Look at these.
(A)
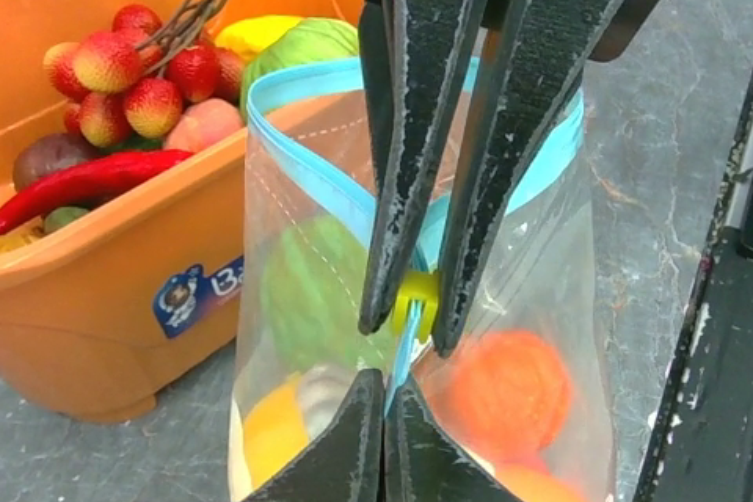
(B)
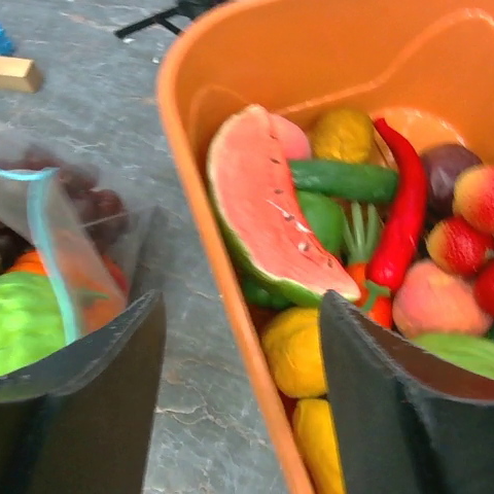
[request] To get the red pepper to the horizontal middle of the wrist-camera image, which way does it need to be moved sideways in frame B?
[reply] left
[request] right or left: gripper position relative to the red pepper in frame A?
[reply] right
